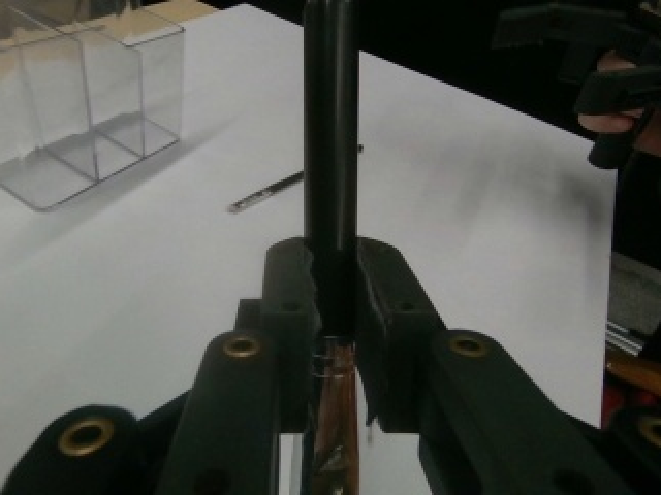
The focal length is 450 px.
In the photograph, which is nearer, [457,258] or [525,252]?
[457,258]

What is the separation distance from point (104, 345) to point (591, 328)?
29.3 centimetres

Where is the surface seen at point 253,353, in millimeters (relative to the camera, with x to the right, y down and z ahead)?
(-12, 16, 67)

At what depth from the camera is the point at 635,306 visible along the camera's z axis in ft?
4.956

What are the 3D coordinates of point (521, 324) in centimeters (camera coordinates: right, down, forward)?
(11.8, 4.8, 29.1)

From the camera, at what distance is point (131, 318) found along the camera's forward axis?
8.74 inches

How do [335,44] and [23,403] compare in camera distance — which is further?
[23,403]

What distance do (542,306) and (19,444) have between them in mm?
301

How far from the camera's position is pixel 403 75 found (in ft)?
1.770

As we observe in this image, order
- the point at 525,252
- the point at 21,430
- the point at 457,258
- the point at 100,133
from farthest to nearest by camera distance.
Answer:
the point at 525,252, the point at 457,258, the point at 100,133, the point at 21,430

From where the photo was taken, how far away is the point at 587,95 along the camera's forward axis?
9.93 inches

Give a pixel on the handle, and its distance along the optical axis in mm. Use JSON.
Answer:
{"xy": [329, 155], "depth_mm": 81}

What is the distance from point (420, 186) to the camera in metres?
0.377

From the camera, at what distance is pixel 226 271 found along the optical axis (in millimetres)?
261

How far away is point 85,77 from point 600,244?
1.277 ft

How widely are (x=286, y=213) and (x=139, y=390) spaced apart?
6.11 inches

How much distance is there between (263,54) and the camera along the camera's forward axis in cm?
49.4

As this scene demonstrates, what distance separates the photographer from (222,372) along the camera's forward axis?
6.2 centimetres
